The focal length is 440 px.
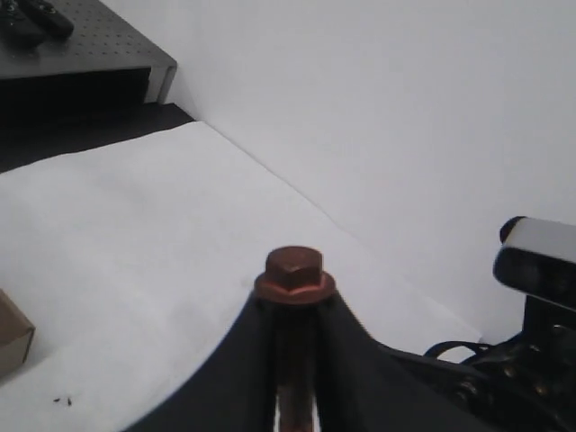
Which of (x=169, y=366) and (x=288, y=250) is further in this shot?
(x=169, y=366)

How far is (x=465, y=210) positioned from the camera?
640mm

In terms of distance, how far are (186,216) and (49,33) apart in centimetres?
37.0

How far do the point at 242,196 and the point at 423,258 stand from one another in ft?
0.992

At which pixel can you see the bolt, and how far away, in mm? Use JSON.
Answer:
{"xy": [293, 270], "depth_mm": 103}

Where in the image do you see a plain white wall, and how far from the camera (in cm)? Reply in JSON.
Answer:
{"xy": [405, 108], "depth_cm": 63.8}

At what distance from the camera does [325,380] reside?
92mm

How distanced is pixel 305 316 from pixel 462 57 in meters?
0.571

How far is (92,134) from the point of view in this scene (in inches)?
25.64

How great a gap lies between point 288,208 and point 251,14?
12.63 inches

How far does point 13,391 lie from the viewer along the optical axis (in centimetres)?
34.9

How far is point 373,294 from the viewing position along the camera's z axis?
664 millimetres

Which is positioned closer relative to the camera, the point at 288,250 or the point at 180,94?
the point at 288,250

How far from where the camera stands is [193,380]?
75 mm

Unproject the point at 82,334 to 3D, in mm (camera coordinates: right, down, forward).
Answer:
(-184, 124, 409)

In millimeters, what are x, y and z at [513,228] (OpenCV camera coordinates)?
(99, 12, 189)

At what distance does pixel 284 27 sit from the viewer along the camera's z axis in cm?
69.4

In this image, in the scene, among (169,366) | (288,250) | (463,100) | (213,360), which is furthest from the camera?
(463,100)

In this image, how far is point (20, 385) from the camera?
1.161 ft
